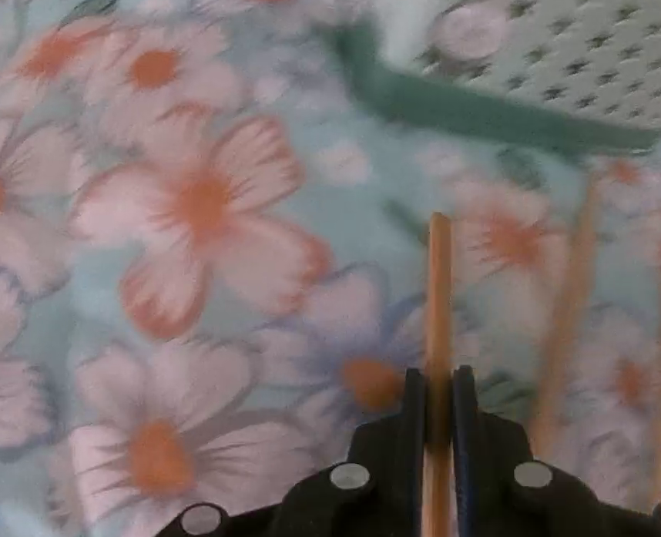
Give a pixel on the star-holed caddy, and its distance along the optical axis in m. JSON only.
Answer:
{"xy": [592, 8], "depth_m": 0.128}

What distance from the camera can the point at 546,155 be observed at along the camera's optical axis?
19.2 centimetres

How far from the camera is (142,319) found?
119 millimetres

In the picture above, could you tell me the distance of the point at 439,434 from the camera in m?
0.112

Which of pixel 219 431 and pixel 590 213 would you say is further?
pixel 590 213

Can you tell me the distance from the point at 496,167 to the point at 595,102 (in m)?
0.060

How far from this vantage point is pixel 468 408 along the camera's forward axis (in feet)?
0.317

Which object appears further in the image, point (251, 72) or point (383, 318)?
point (251, 72)

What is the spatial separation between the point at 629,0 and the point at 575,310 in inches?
4.59

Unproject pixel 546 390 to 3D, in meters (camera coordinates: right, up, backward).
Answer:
(0.067, -0.039, -0.135)

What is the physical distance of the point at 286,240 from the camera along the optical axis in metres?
0.137

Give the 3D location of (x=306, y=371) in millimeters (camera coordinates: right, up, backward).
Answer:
(-7, -27, -123)

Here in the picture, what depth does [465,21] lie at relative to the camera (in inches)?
5.62

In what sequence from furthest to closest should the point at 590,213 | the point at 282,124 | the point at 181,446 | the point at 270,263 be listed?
the point at 590,213
the point at 282,124
the point at 270,263
the point at 181,446

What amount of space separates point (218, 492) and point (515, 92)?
0.175m

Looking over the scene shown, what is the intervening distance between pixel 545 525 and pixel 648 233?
0.178 m

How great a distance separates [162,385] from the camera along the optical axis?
11.2 centimetres

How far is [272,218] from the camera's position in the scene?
0.456ft

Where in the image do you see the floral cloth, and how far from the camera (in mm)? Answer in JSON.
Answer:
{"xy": [44, 214], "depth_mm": 122}
